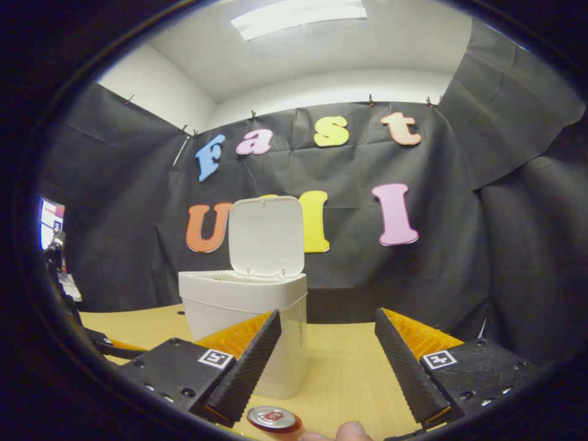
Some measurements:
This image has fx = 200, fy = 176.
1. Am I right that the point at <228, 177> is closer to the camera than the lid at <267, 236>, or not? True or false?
false
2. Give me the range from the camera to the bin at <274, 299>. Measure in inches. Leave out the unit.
9.9
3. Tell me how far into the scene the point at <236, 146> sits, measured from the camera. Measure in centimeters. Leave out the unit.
114.6
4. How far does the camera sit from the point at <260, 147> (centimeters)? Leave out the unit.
107.8
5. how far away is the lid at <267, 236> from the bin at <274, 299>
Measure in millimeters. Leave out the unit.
210
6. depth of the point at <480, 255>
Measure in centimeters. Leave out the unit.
53.4
